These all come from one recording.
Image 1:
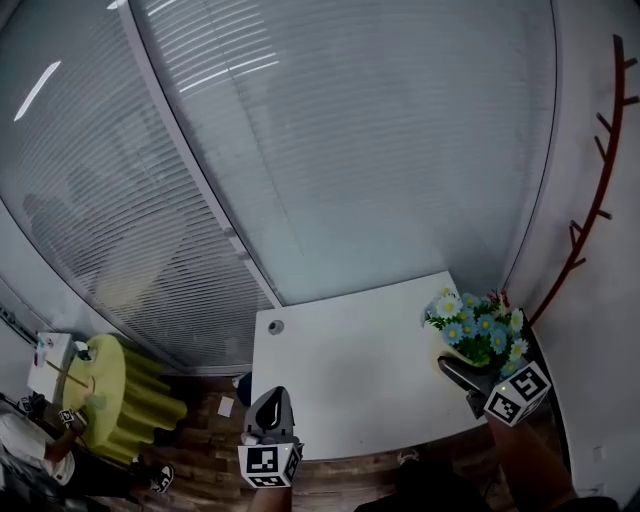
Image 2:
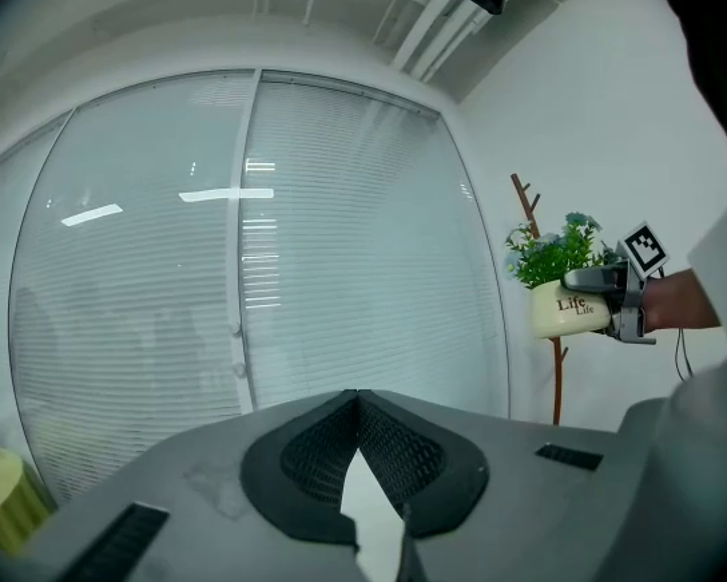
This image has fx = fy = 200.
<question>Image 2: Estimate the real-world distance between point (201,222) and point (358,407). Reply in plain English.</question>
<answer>My estimate is 61.2cm.</answer>
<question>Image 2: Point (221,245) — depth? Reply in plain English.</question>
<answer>Looks like 45.9cm.</answer>
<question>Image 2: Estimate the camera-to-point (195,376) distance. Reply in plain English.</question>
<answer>About 39.1cm.</answer>
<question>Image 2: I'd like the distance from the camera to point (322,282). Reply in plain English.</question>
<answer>It's about 55.5cm away.</answer>
